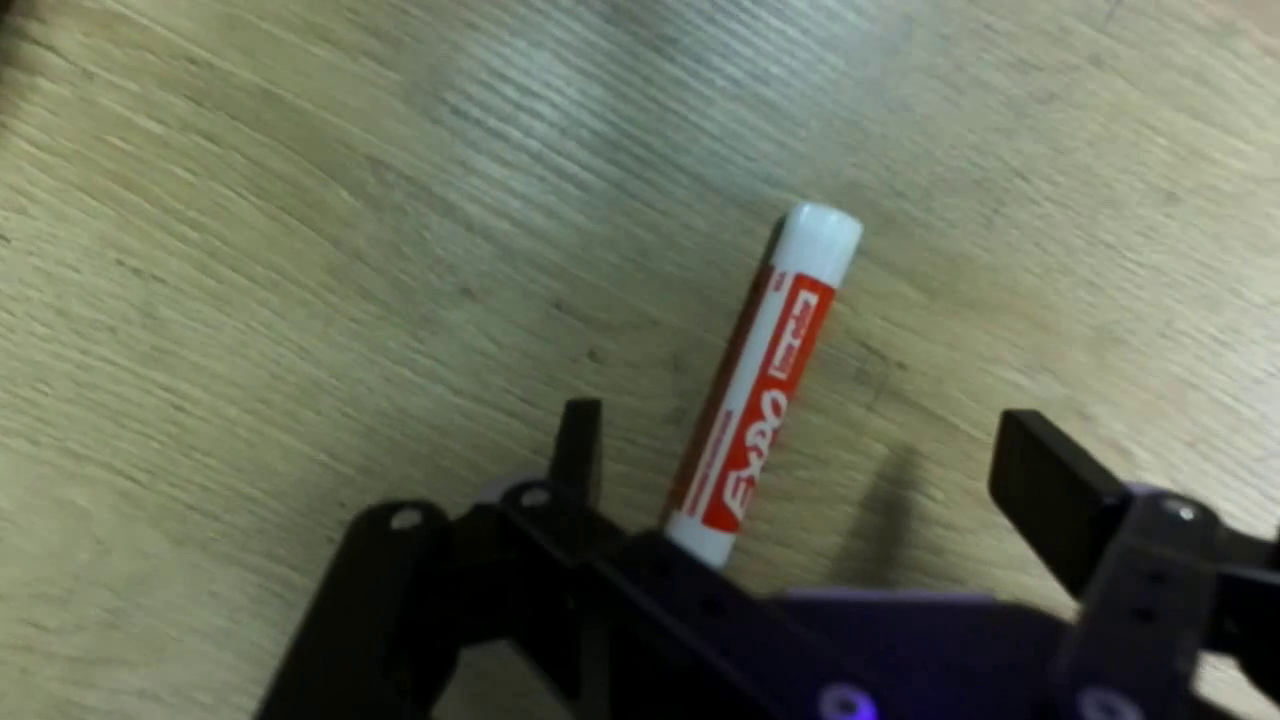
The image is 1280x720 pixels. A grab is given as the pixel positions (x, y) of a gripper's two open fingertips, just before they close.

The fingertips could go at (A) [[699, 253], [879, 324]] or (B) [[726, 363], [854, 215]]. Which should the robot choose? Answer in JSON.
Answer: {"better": "A", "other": "finger_hits_object"}

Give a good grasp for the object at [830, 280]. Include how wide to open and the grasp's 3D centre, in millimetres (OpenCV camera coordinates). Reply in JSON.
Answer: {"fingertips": [[681, 350], [825, 408]], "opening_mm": 40, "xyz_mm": [28, 4, 186]}

